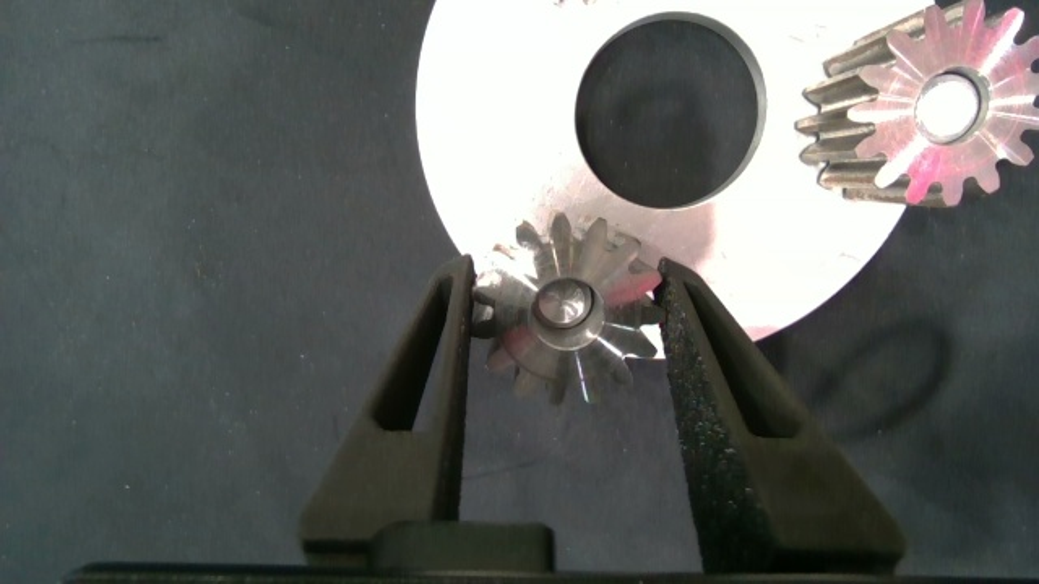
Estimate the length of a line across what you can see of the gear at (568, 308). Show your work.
Actual span ≈ 3.9 cm
Opposite edges: (477, 305), (657, 312)
Apparent span = √((657 - 477)² + (312 - 305)²) = 180 px
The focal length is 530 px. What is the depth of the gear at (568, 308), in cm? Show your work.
Distance from the camera = focal length · actual span / apparent span = 530 · 3.9 / 180 = 11.5 cm
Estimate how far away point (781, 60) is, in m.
0.136
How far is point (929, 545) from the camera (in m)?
0.172
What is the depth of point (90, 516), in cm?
18.6
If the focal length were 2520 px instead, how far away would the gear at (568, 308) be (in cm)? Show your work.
Distance from the camera = focal length · actual span / apparent span = 2520 · 3.9 / 180 = 54.6 cm
